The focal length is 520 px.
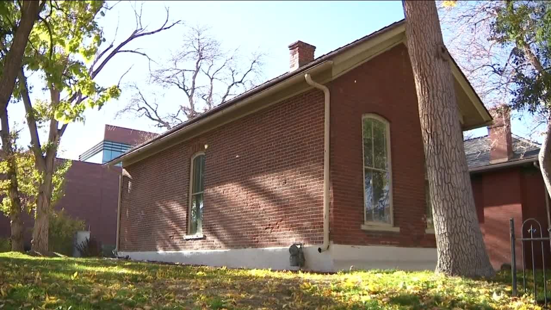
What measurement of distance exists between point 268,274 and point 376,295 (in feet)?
9.84

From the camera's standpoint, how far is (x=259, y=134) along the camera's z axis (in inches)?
471

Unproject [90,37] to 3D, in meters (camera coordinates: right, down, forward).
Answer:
(-3.27, -2.08, 9.19)

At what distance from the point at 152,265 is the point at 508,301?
25.6ft

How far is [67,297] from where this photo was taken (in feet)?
19.7

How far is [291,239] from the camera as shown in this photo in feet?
34.8

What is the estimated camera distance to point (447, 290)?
6.77m

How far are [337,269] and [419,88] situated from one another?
12.1 ft

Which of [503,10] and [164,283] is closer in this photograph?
[164,283]

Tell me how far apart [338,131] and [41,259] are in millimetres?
8073

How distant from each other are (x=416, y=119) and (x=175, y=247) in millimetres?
7602

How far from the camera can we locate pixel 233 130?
42.6 ft

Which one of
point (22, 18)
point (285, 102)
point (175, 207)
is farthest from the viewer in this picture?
point (175, 207)

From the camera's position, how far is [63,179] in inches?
829

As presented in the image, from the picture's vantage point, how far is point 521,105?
12805mm

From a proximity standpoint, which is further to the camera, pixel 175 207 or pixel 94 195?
pixel 94 195

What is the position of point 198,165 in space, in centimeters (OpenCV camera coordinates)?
(-216, 30, 1462)

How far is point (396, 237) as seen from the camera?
1110 cm

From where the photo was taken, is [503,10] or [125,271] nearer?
[125,271]

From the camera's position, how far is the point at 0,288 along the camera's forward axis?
6.39 meters

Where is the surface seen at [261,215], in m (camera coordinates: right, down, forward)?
(-0.30, 1.34, 11.52)

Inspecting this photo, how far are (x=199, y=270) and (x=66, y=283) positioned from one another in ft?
11.9

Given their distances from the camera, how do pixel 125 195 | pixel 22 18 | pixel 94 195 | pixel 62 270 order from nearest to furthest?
pixel 22 18
pixel 62 270
pixel 125 195
pixel 94 195
